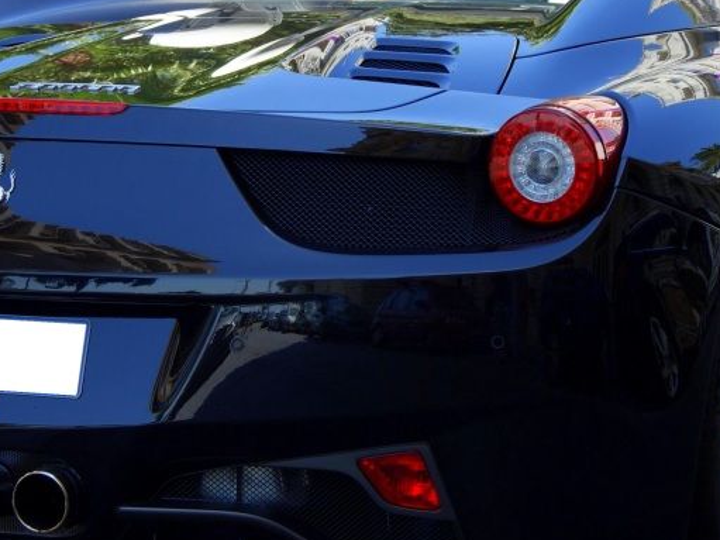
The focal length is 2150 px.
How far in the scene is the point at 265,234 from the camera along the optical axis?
9.46 ft

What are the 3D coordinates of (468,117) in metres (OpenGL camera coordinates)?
(0.15, 0.21, -2.91)

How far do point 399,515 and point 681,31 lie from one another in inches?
41.4

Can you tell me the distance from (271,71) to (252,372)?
0.53 m

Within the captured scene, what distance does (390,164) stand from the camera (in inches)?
113

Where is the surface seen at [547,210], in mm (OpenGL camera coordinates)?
(247, 78, -2836)

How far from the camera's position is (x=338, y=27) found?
3.52 m

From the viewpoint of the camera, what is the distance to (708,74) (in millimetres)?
3352

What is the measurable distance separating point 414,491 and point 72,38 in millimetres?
1073

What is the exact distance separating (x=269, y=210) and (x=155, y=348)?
24 centimetres

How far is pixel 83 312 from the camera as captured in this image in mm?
2894

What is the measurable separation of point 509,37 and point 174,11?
72 centimetres

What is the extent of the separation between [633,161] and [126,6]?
49.8 inches

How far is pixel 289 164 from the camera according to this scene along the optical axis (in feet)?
9.57

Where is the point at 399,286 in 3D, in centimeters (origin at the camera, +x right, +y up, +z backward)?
(5, -2, -283)

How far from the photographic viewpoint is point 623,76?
318 centimetres

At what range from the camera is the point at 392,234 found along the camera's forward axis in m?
2.87

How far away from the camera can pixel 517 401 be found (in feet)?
9.34
